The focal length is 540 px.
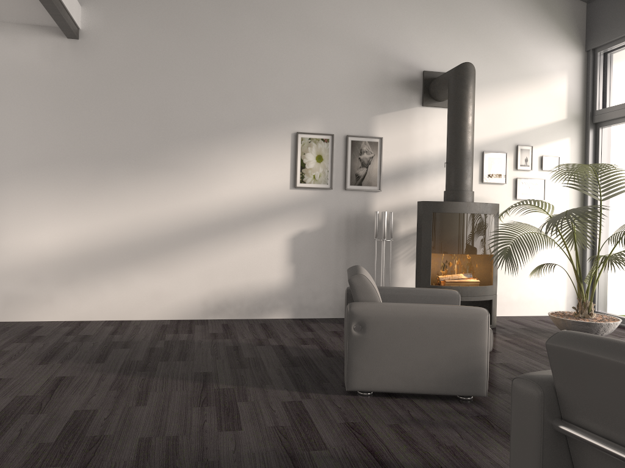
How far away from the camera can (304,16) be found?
18.4 feet

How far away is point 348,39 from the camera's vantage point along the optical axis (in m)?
5.70

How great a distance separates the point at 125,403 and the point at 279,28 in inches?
157

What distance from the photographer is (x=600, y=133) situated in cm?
616

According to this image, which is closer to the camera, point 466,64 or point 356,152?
point 466,64

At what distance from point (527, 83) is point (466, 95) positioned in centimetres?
133

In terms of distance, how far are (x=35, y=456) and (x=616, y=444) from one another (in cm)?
220

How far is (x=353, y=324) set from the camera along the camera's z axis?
125 inches

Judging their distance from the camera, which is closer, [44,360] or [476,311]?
[476,311]

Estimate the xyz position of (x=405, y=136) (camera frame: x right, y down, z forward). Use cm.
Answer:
(100, -82, 583)

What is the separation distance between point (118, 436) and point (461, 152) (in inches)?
156

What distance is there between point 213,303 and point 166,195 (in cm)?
117

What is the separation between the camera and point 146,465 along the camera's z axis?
2.23m

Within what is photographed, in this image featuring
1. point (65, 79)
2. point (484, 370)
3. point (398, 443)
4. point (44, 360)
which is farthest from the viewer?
point (65, 79)

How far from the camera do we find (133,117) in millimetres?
5260

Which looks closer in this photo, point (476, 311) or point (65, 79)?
point (476, 311)

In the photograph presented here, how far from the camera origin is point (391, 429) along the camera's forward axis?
8.84ft

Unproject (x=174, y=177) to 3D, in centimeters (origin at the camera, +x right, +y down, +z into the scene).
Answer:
(-136, -36, 534)

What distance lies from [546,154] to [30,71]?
548 cm

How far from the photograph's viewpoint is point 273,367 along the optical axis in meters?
3.75

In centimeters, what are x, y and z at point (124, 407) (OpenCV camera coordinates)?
(-101, 104, 290)

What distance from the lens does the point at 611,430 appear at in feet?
5.12

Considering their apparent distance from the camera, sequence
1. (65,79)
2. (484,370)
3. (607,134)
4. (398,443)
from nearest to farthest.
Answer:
(398,443)
(484,370)
(65,79)
(607,134)
